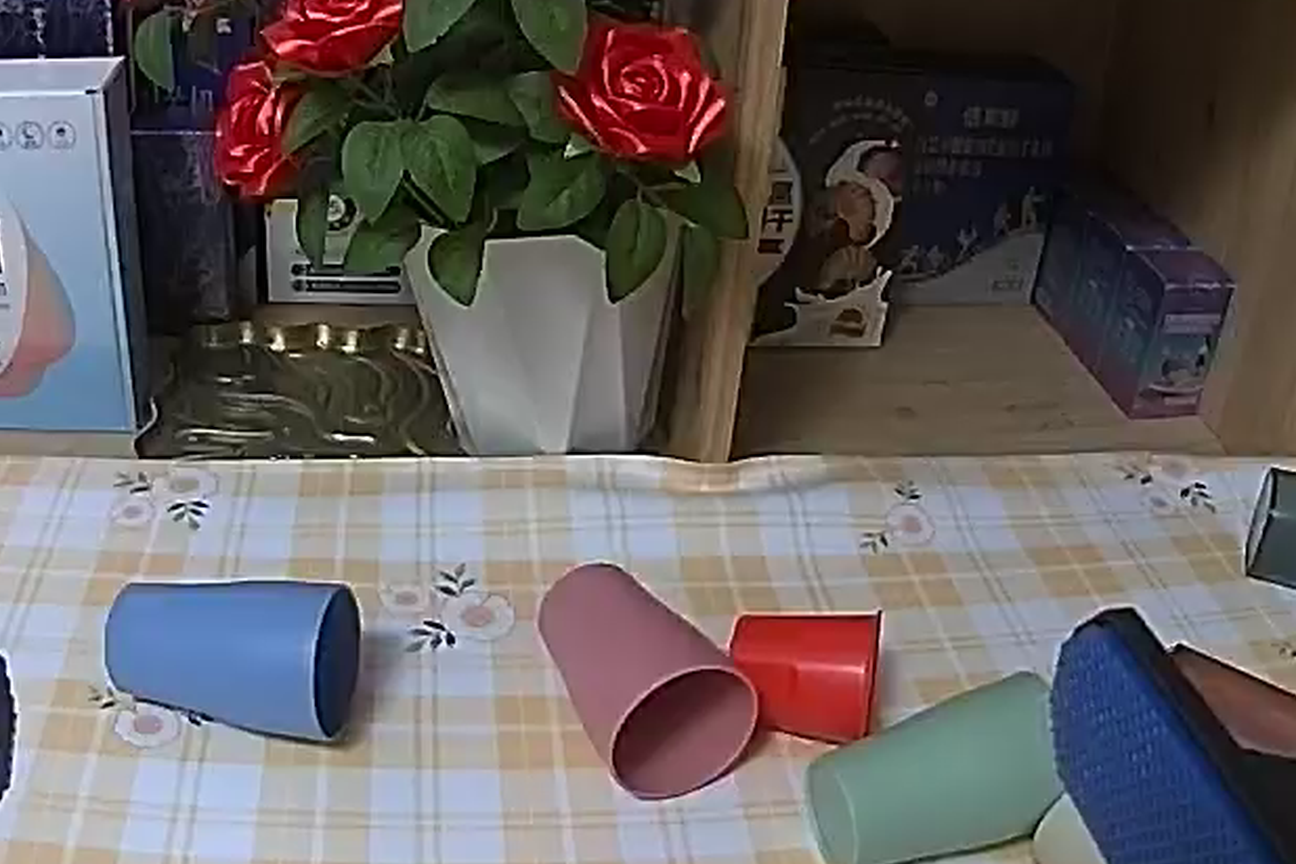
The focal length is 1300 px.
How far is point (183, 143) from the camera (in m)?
0.889
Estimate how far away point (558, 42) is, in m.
0.574
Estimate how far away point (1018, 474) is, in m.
0.784
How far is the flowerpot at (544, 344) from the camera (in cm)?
76.4
